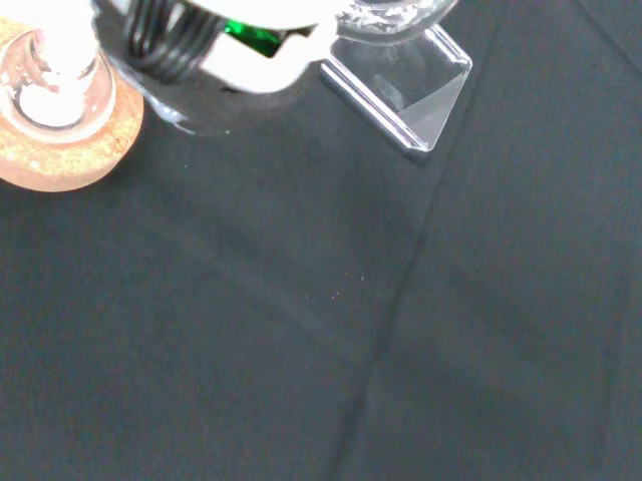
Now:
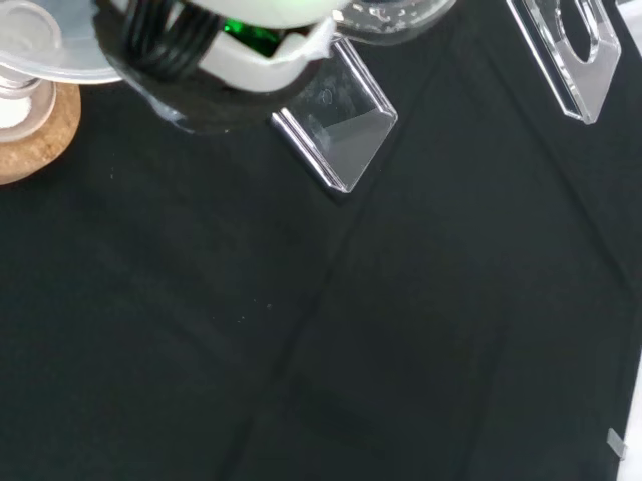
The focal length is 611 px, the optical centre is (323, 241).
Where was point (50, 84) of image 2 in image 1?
[107, 75]
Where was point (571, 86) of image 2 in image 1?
out of view
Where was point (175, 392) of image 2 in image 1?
[278, 376]
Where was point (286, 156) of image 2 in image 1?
[358, 122]
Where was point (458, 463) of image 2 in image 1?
[594, 427]
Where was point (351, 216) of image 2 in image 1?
[436, 176]
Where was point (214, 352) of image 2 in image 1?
[312, 331]
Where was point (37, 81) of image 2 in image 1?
[93, 69]
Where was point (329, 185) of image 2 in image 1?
[408, 146]
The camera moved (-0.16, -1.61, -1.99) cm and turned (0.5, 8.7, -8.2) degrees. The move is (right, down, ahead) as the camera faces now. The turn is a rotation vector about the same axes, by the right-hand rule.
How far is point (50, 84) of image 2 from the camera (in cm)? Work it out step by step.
Same point in image 1: (107, 75)
Lens distortion: small
Corrected for the turn = (107, 75) rotated by (-0.5, -8.7, 8.2) degrees = (25, 32)
Parallax in y = 32 − 84 = -52 px
Pixels from centre = 32 − 241 = -209 px
Depth = (focal length × move down − pixels from centre × move ahead) ÷ parallax = (611 × (-1.61) − (-209) × (-1.99)) ÷ (-52) = (-983.71 − 415.91) ÷ (-52) = -1399.62 ÷ (-52) = 26.9 cm
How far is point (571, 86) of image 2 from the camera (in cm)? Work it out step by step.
Same point in image 1: out of view, so can't triangulate
Estimated depth ≈ 31.5 cm
